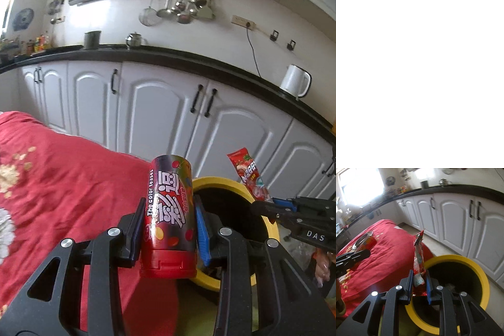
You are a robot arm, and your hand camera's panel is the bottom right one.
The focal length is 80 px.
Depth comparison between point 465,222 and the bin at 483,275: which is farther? Point 465,222.
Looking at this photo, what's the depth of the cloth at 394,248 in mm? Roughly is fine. 299 millimetres.
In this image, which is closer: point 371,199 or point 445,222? Point 445,222.
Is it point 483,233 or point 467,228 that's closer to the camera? Point 483,233.
